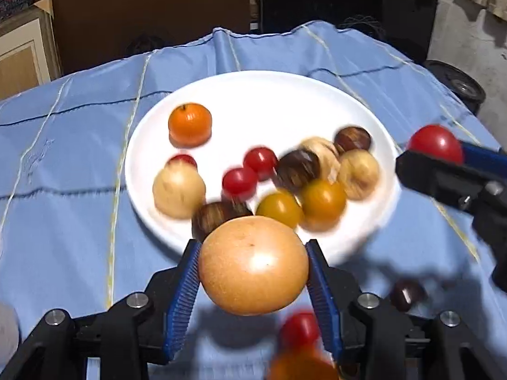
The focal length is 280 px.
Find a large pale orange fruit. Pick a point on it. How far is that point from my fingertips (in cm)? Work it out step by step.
Where the fingertips would meet: pixel (251, 251), depth: about 13.1 cm
Large pale orange fruit: pixel (254, 266), depth: about 9.5 cm
Ahead = object depth - fingertip depth = 9.5 - 13.1 = -3.6 cm
Right of the fingertips: about 0.1 cm
Down from the fingertips: about -0.4 cm
Distance = sqrt(ahead^2 + right^2 + down^2) = sqrt((-3.6)^2 + 0.1^2 + (-0.4)^2) = 3.6 cm
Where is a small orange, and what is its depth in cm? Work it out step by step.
Pixel: (189, 123)
Edge pixels: (168, 126), (212, 126)
Size in the image = 212 - 168 = 44 px
Real size: about 4.4 cm
Depth = focal length * real size / size in the image = 280 * 4.4 / 44 = 28.0 cm
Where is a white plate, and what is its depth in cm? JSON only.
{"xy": [270, 91], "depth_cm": 33.6}
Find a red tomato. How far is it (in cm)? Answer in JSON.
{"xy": [300, 329], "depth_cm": 15.7}
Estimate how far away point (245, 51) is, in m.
0.437
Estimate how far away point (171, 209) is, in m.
0.211
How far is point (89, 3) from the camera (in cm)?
82.7
